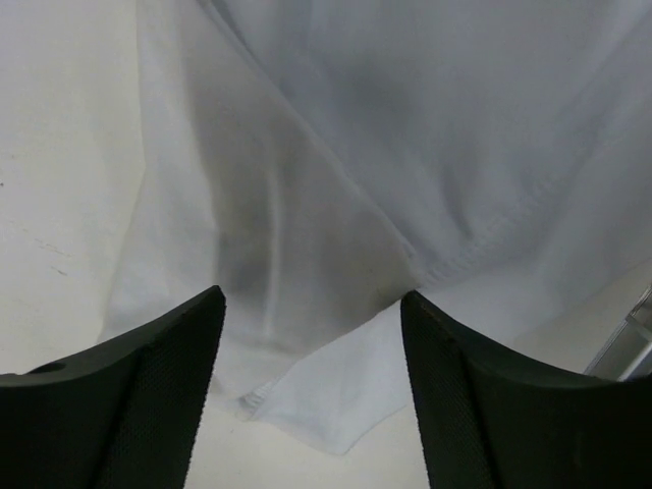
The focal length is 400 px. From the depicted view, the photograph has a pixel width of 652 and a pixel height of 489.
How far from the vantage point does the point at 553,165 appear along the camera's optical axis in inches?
5.68

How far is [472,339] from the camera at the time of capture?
3.69 inches

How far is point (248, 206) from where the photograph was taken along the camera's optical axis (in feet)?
0.532

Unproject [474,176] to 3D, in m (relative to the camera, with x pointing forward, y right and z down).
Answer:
(0.150, 0.056, -0.027)

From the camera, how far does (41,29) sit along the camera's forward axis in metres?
0.144

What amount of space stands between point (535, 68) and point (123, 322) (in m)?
0.226

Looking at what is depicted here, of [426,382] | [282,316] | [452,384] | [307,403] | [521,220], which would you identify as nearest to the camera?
[452,384]

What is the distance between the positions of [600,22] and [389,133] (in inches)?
2.77

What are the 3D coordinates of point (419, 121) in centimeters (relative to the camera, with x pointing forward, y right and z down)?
(14.2, 3.3, -4.5)

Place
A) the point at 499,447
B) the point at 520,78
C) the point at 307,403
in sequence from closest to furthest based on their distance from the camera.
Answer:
1. the point at 499,447
2. the point at 520,78
3. the point at 307,403

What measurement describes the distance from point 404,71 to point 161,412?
12.4 centimetres

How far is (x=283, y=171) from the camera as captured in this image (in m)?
0.151

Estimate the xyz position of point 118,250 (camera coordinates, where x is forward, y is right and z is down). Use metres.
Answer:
(0.194, -0.101, 0.001)

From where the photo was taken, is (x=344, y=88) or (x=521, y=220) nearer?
(x=344, y=88)

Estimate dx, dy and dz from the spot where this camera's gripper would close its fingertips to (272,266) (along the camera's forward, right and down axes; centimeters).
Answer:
(2.4, -1.7, -0.9)

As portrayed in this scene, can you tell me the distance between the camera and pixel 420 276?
17.6 centimetres

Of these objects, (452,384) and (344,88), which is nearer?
(452,384)

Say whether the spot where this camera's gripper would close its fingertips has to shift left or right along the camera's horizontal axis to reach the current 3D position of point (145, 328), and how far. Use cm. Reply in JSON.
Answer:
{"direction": "left", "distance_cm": 4.0}

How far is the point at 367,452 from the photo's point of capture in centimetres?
25.4

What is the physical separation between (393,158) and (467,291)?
2.80 inches

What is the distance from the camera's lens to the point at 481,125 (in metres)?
0.140

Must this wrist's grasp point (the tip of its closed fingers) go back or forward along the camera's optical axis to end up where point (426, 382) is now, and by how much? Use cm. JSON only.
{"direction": "back", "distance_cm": 4.2}

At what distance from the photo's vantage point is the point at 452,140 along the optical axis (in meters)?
0.144

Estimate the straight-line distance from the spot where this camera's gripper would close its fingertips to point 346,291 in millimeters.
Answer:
28

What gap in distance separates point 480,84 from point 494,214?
0.165 feet

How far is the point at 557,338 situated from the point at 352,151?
0.130m

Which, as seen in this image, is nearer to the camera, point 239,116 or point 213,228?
point 239,116
